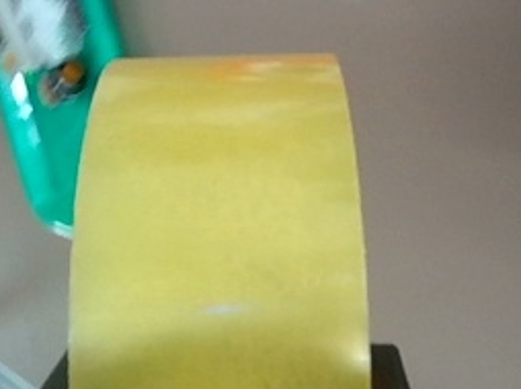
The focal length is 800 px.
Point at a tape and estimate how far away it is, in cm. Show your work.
Pixel: (216, 279)
Edges: (71, 321), (366, 308)
Size in the image = √((366 − 71)² + (321 − 308)²) = 295 px
Actual size ≈ 5.0 cm
Depth = focal length × actual size / size in the image = 800 × 5.0 / 295 = 13.6 cm
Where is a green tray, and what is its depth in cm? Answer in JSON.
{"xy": [44, 134], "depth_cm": 94.5}
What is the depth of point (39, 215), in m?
0.99
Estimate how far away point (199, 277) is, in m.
0.13
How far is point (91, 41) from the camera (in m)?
0.80
